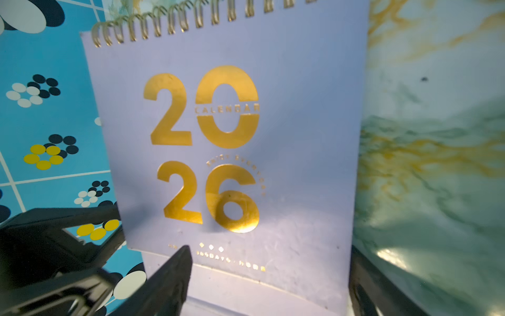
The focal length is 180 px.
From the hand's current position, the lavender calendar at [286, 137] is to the right.
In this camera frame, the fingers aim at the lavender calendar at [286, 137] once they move up.
